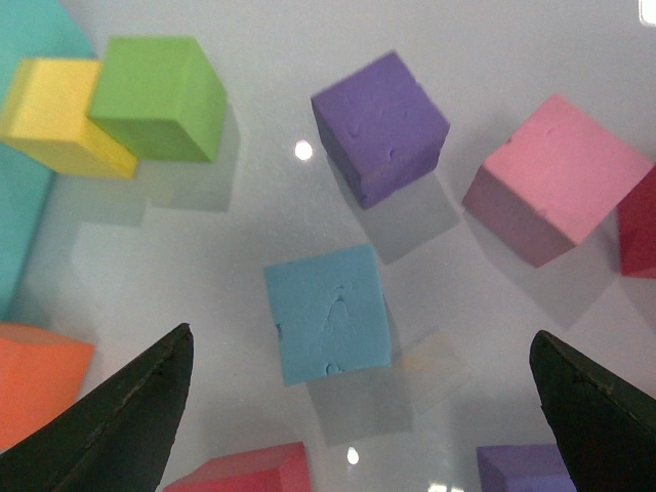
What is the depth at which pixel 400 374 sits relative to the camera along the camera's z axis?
0.250 meters

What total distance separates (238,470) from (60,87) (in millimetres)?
257

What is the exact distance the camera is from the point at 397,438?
9.45 inches

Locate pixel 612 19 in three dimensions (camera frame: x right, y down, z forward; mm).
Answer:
(207, -169, 295)

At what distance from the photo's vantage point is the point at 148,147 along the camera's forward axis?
28.5cm

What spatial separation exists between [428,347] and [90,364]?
22.4 cm

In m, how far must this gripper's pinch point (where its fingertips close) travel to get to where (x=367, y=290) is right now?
0.103

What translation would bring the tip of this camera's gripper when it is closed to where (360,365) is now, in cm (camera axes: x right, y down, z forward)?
(0.7, 3.2, 9.3)

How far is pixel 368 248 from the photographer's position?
208 mm

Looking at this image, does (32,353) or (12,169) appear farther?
(12,169)

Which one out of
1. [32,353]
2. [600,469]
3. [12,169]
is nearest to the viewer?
[600,469]

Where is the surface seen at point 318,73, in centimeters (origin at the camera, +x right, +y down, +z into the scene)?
(-0.8, -13.7, 31.3)

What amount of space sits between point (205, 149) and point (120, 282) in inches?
4.40

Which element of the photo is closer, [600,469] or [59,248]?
[600,469]

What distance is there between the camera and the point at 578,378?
0.082 meters

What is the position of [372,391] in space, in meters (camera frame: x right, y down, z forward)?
(0.027, 0.086, 0.249)

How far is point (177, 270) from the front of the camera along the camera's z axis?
0.937 ft

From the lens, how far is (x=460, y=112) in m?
0.288

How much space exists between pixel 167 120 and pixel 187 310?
0.404 feet

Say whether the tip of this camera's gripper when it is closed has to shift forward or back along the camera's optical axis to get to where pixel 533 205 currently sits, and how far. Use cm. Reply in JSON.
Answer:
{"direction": "forward", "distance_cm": 10.6}

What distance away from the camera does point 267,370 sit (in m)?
0.260

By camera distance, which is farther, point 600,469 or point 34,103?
point 34,103

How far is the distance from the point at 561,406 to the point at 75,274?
31.1 cm

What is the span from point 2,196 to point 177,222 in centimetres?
11.3

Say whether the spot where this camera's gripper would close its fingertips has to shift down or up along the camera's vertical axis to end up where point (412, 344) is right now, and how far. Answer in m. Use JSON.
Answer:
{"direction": "down", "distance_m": 0.036}

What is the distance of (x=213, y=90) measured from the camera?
29.0cm

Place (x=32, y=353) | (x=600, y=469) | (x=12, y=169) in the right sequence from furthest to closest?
(x=12, y=169) > (x=32, y=353) > (x=600, y=469)
